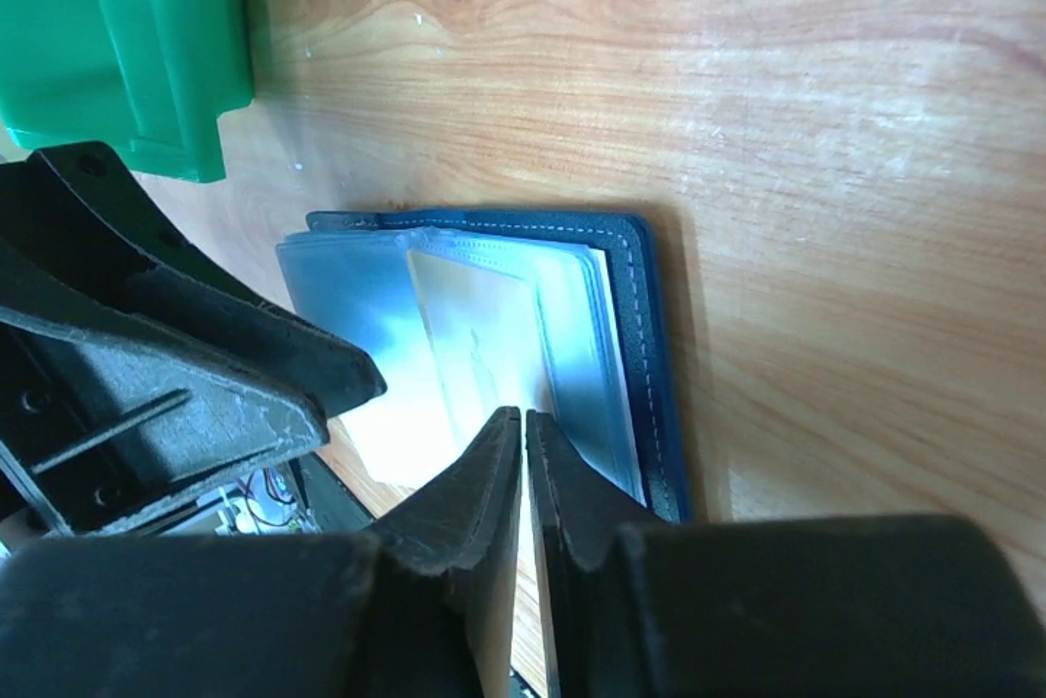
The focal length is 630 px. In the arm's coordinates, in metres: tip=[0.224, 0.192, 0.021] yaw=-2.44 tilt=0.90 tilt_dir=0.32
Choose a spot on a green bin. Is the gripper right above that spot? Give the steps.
Green bin: pixel (140, 90)
Going straight down, the gripper lands at: (556, 395)
Gap right in the picture ~ -0.148 m
Gap up in the picture ~ 0.059 m
Picture right, in the arm's axes = (cos(yaw), sin(yaw)) = (cos(-2.44), sin(-2.44)) = (-0.764, -0.645)
Picture up, in the arm's axes = (-sin(yaw), cos(yaw)) = (0.645, -0.764)
Move = gap right * picture right + gap up * picture up = -0.148 * (-0.764, -0.645) + 0.059 * (0.645, -0.764) = (0.151, 0.050) m
Target = tip + move = (0.224, 0.192) + (0.151, 0.050) = (0.375, 0.242) m
Length of the move = sqrt(0.151**2 + 0.050**2) = 0.159 m
Lined up (within 0.02 m)? 0.159 >= 0.02, so no
